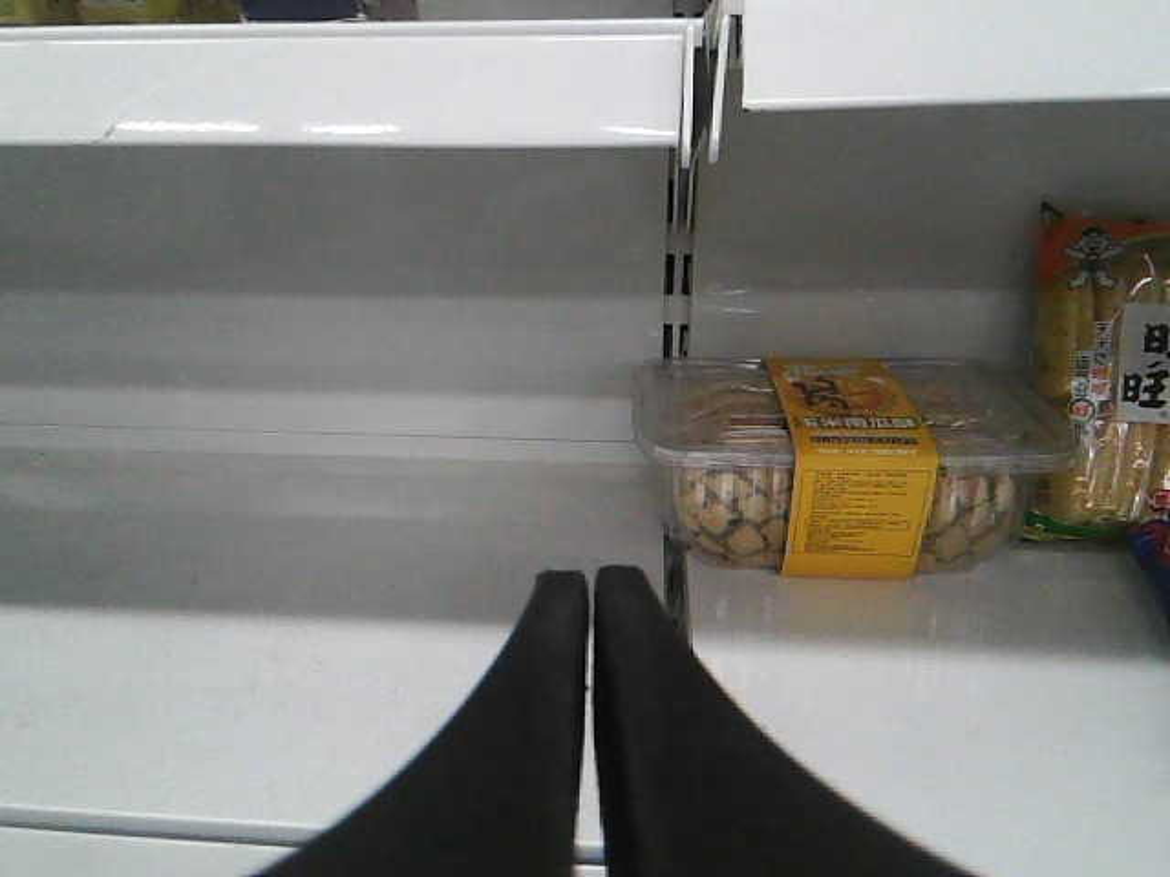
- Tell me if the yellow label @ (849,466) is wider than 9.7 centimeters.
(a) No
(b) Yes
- (a) No
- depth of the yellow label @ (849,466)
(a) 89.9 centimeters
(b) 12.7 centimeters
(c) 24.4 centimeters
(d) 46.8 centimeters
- (d) 46.8 centimeters
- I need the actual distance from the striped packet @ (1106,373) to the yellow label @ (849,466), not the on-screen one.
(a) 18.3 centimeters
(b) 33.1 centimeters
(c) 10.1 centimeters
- (a) 18.3 centimeters
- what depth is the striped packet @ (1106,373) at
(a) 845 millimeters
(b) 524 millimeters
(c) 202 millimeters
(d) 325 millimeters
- (b) 524 millimeters
